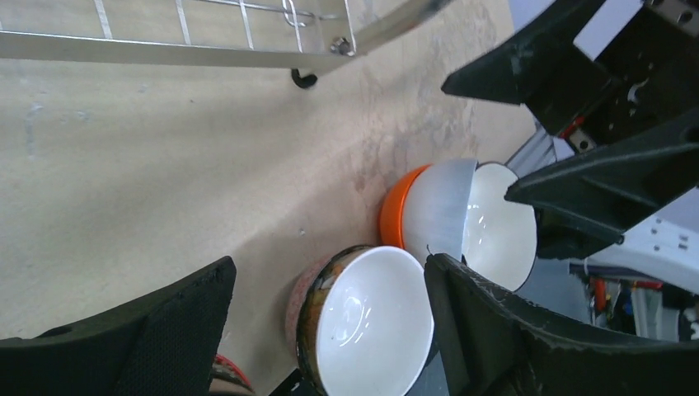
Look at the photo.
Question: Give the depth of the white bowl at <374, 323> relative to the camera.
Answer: The depth is 12.1 inches.

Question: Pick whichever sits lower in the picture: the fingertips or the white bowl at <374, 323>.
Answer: In the picture, the white bowl at <374, 323> appears lower than the fingertips.

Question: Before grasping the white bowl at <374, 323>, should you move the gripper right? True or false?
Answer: true

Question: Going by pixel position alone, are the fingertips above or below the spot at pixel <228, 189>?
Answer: The fingertips appear below the spot at pixel <228, 189> in the image.

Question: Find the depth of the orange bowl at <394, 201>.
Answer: About 12.3 inches.

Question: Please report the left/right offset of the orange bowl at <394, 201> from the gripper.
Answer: Probably 1.7 inches to the right.

